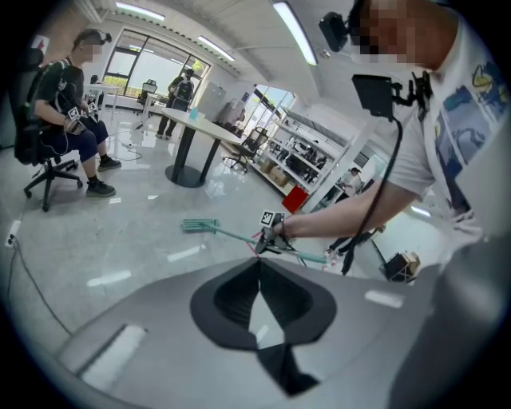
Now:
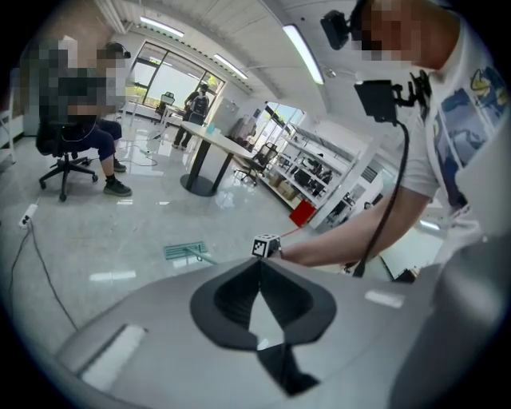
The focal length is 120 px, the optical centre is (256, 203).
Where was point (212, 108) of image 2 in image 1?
[198, 93]
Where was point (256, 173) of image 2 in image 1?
[246, 160]
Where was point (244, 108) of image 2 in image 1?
[232, 92]
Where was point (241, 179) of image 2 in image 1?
[231, 166]
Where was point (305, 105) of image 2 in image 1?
[296, 87]
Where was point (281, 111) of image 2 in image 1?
[271, 94]
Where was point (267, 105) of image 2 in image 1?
[256, 88]
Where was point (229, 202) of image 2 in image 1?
[220, 191]
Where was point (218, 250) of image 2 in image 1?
[209, 245]
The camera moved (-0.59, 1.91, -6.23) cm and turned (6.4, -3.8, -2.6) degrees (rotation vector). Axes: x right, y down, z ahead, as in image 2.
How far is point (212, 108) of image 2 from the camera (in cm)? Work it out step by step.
In image 1: (198, 93)
Lens distortion: too large to triangulate
Depth: about 342.7 cm
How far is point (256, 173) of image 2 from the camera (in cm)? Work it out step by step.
In image 1: (246, 160)
Lens distortion: small
Without the rotation = (246, 160) rotated by (-6.4, 3.8, 2.6) degrees = (256, 174)
Disparity in y = 174 - 173 = 1 px, too small to triangulate
Depth: about 286.2 cm
